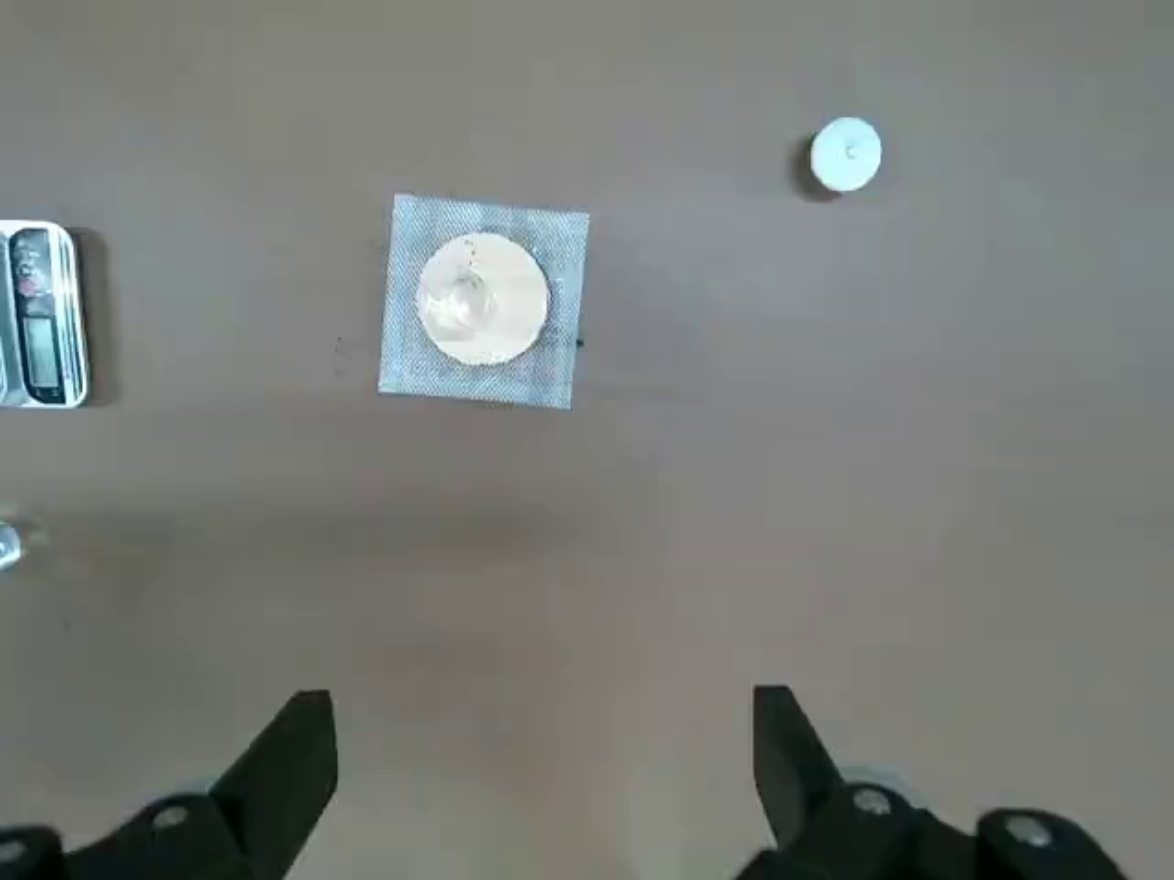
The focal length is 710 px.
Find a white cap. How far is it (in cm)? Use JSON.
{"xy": [846, 151], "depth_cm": 51.9}
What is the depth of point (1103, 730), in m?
0.630
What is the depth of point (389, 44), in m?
0.549
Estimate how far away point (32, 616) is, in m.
0.636
